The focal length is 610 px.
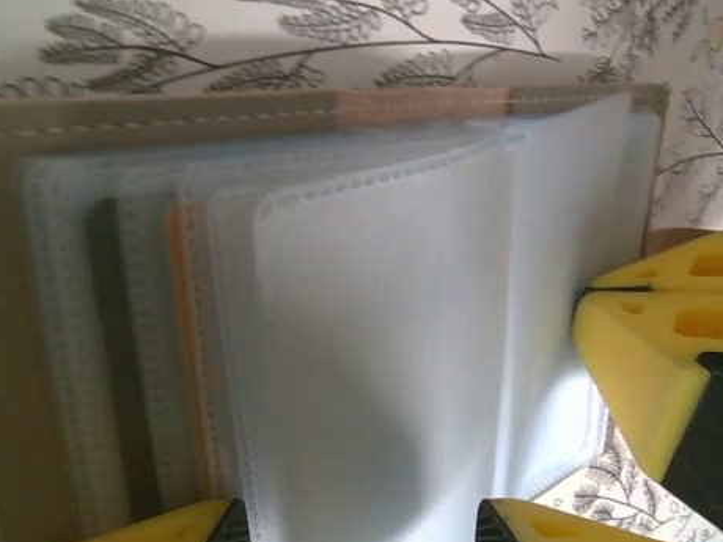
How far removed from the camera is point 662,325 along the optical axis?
0.410 ft

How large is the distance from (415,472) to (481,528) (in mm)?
26

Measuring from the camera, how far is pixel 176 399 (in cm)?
8.3

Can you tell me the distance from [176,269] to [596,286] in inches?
4.12

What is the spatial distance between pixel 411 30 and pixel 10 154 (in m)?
0.067

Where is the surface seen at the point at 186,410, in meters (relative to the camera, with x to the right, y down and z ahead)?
(-0.024, 0.019, 0.084)

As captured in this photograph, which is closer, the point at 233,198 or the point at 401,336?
the point at 233,198

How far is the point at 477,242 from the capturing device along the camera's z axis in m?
0.111

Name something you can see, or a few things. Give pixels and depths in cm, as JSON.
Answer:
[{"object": "credit cards", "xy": [186, 314], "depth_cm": 8.0}]

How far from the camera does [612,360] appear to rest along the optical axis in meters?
0.135

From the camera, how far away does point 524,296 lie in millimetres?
131

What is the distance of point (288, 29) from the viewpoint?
0.092 m

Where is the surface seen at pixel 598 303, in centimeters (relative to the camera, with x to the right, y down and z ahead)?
(5.4, 0.8, 14.0)

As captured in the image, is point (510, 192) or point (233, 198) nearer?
point (233, 198)

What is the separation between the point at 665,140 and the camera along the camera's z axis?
169 millimetres

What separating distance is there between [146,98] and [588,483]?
17.1cm

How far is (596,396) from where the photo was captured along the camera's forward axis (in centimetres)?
16.8

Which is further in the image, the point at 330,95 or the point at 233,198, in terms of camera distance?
the point at 330,95
